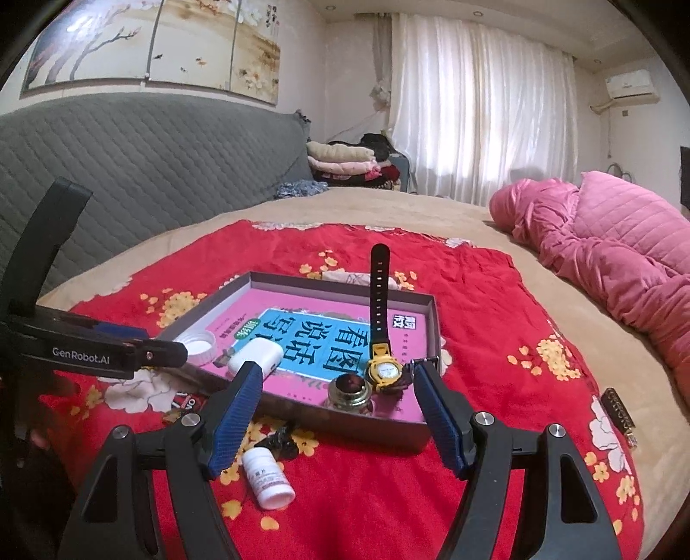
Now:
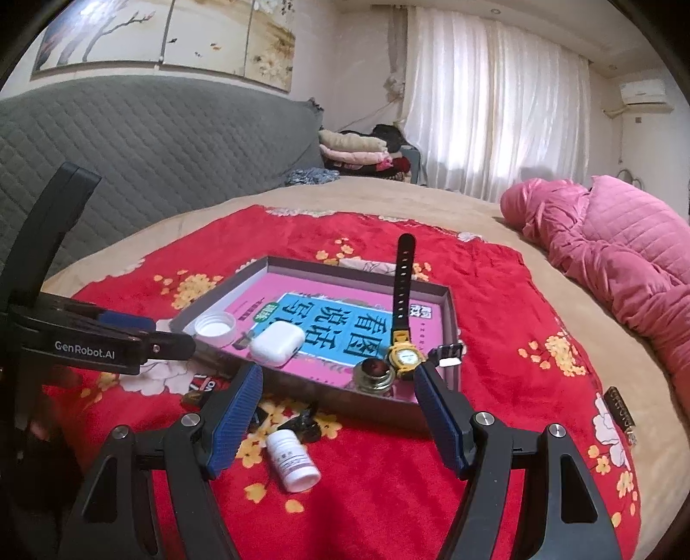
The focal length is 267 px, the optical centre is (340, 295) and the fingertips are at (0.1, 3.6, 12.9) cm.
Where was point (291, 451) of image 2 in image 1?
[264, 469]
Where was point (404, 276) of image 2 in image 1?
[380, 287]
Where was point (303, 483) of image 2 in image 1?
[277, 501]
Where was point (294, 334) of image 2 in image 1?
[272, 351]
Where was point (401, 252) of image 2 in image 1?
[376, 263]
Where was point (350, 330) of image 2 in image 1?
[330, 344]
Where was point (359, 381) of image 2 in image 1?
[334, 398]
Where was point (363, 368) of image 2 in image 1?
[337, 384]
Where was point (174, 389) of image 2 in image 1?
[157, 407]
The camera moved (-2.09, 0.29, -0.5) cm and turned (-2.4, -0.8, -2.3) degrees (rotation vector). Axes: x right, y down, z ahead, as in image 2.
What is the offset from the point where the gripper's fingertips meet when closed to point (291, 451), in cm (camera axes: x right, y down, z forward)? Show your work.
Same point in image 1: (264, 469)
Lens distortion: too large to triangulate
Estimated depth ≈ 16.3 cm
Right of the camera ≈ -3.4 cm
Down from the camera ≈ 11.1 cm
Offset = (right, down, depth) - fingertips = (-3.4, 11.1, 16.3) - (0.1, 3.6, 12.9) = (-3.5, 7.5, 3.4) cm
Would the fingertips close on that exact spot? no
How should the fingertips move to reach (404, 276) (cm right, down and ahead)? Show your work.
Same point in image 1: (380, 287)
Lens distortion: small
With the camera's turn undone = (380, 287) rotated by (2.4, 0.8, 2.3) degrees = (384, 277)
Disparity in x = 384 - 404 = -20 px
Pixels from centre = 384 - 340 = 44 px
Depth = (focal length × move right - pixels from centre × move ahead) / disparity = (267 × (-2.09) - 44 × (-0.5)) / (-20) = (-558.03 - (-22)) / (-20) = -536.03 / (-20) = 26.8 cm
Right of the camera ≈ 6.6 cm
Down from the camera ≈ -2.0 cm
Offset = (right, down, depth) - fingertips = (6.6, -2.0, 26.8) - (0.1, 3.6, 12.9) = (6.5, -5.6, 13.9) cm
Would the fingertips close on that exact spot? no
